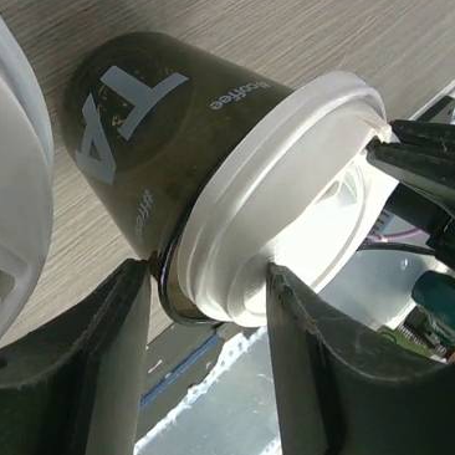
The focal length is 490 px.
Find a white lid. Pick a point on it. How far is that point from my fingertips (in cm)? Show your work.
Where the fingertips would meet: pixel (206, 267), depth ≈ 14.9 cm
White lid: pixel (295, 199), depth ≈ 12.5 cm
Forward = object depth − fingertip depth = 12.5 − 14.9 = -2.4 cm
Right of the fingertips ≈ 2.3 cm
Down from the fingertips ≈ -2.0 cm
Total distance = √(forward² + right² + down²) = √((-2.4)² + 2.3² + (-2.0)²) = 3.9 cm
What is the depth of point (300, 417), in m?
0.092
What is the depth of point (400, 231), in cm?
49.9
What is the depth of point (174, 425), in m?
0.433
